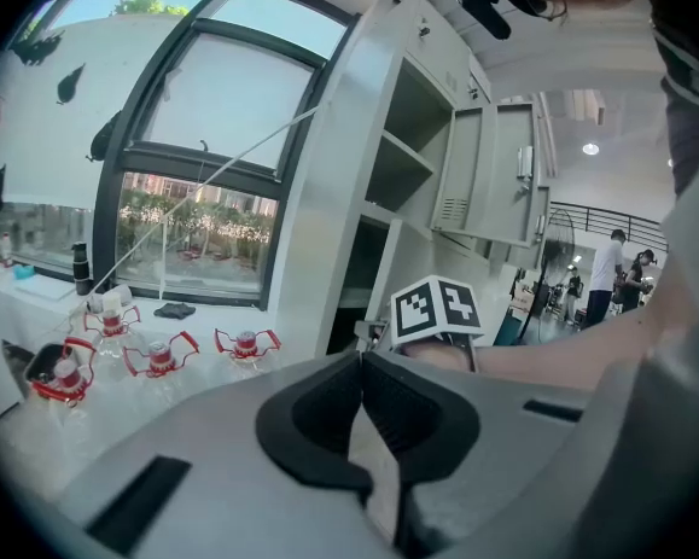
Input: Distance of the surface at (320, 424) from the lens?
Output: approximately 7.2 centimetres
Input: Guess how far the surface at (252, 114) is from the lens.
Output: approximately 67.1 centimetres
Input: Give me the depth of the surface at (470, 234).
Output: approximately 38.4 centimetres
